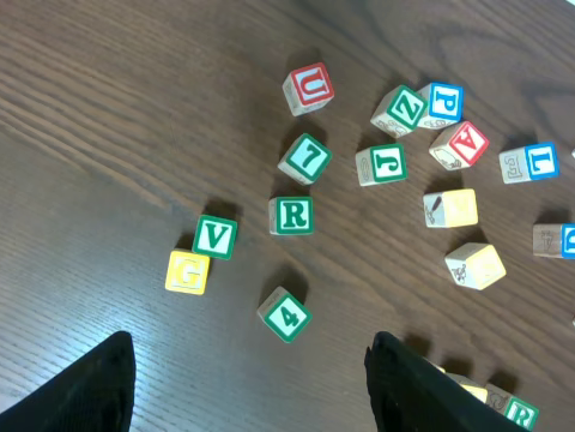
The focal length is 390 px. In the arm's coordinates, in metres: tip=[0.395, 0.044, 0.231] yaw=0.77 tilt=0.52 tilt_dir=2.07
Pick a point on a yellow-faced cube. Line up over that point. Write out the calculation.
Yellow-faced cube: at (186, 276)
Where the gripper would land: (205, 271)
Offset right in the image: about -0.013 m
Offset up in the image: about -0.004 m
Image right, in the arm's axes = (cos(yaw), sin(yaw)) = (cos(0.77), sin(0.77)) = (0.718, 0.696)
Image up, in the arm's axes = (-sin(yaw), cos(yaw)) = (-0.696, 0.718)
Move = offset right * image right + offset up * image up = -0.013 * (0.718, 0.696) + (-0.004) * (-0.696, 0.718) = (-0.007, -0.012) m
New position = tip + move = (0.395, 0.044) + (-0.007, -0.012) = (0.388, 0.032) m
Distance to move = sqrt((-0.007)^2 + (-0.012)^2) = 0.014 m
Lined up to begin with (within 0.02 m)? 0.014 < 0.02, so yes
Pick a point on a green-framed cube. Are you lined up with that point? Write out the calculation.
Green-framed cube: at (217, 229)
Where the gripper would land: (205, 271)
Offset right in the image: about 0.009 m
Offset up in the image: about 0.033 m
Image right, in the arm's axes = (cos(yaw), sin(yaw)) = (cos(0.77), sin(0.77)) = (0.718, 0.696)
Image up, in the arm's axes = (-sin(yaw), cos(yaw)) = (-0.696, 0.718)
Move = offset right * image right + offset up * image up = 0.009 * (0.718, 0.696) + 0.033 * (-0.696, 0.718) = (-0.017, 0.030) m
New position = tip + move = (0.395, 0.044) + (-0.017, 0.030) = (0.378, 0.074) m
Distance to move = sqrt((-0.017)^2 + 0.030^2) = 0.034 m
Lined up (within 0.02 m)? 0.034 >= 0.02, so no
